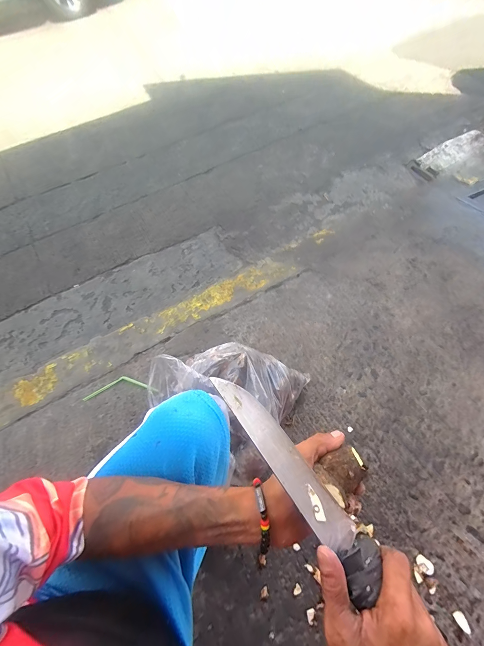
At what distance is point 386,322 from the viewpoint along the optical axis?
89.6 cm

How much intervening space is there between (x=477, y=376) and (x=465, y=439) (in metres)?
0.191

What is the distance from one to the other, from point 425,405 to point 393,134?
168.6cm

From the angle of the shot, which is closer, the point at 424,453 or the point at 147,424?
the point at 147,424

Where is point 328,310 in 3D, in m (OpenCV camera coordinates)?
(0.284, -0.042, 0.933)

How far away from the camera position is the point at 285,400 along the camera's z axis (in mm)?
676

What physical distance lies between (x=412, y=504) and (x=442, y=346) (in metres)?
0.444

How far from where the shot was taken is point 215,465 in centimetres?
35.7

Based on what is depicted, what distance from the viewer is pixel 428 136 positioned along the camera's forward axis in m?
1.691

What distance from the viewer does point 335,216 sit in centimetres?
151.3

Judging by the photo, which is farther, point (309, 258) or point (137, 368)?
point (309, 258)

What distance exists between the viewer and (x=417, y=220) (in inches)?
43.76

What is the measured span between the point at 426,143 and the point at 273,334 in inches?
65.78

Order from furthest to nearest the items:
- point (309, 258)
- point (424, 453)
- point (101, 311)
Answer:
point (101, 311)
point (309, 258)
point (424, 453)

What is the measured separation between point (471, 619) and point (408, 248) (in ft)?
3.268

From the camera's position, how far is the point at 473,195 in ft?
3.833

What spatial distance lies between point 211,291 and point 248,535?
2.629 ft

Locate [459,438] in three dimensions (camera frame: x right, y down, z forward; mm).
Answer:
(537, 284, 698)

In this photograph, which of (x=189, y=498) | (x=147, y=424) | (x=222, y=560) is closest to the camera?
(x=189, y=498)

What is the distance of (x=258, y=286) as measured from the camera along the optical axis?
3.325ft

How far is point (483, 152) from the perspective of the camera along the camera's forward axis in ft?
5.385

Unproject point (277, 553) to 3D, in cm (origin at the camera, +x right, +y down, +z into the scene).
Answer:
(7.8, 49.8, 61.1)

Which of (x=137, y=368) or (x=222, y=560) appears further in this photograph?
(x=137, y=368)
